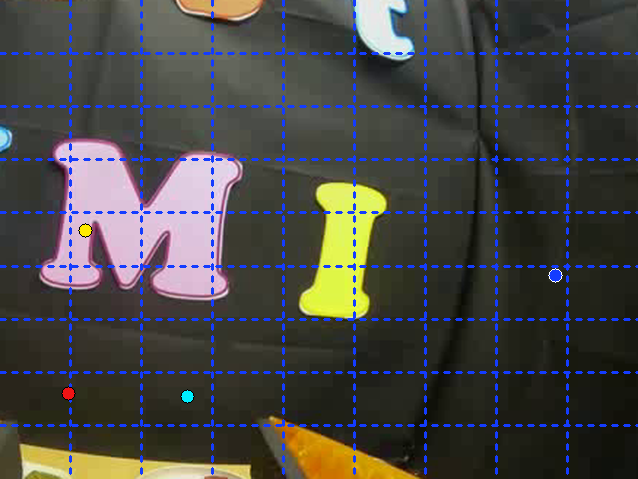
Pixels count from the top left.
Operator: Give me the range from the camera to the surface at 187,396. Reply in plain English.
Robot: It's about 829 mm away.
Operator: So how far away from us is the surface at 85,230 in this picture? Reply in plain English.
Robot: Depth: 763 mm.
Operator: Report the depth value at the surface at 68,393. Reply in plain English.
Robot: It's about 741 mm away.
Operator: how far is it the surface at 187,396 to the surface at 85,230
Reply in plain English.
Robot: roughly 405 mm
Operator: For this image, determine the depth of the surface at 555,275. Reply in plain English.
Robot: The camera is 916 mm from the surface at 555,275.
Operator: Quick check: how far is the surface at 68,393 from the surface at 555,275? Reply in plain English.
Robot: Just about 993 mm.
